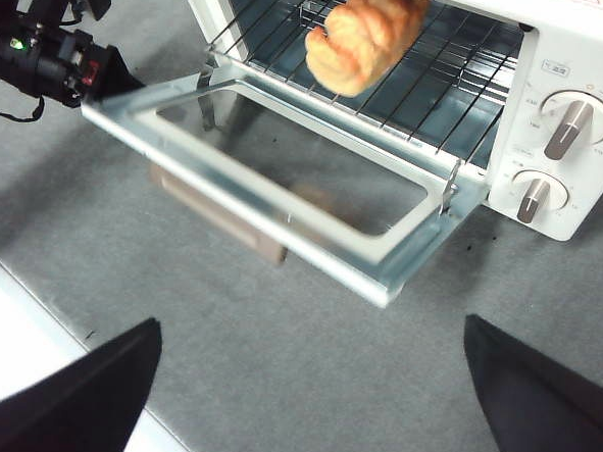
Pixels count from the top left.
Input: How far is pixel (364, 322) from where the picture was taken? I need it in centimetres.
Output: 37.0 cm.
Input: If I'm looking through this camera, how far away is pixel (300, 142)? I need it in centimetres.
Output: 46.7 cm.
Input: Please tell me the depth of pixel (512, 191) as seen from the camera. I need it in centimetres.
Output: 32.9 cm.
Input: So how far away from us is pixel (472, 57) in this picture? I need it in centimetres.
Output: 43.6 cm.
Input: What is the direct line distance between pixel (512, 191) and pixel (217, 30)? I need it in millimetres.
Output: 299 mm.
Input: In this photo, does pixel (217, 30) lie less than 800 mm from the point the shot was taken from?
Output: Yes.
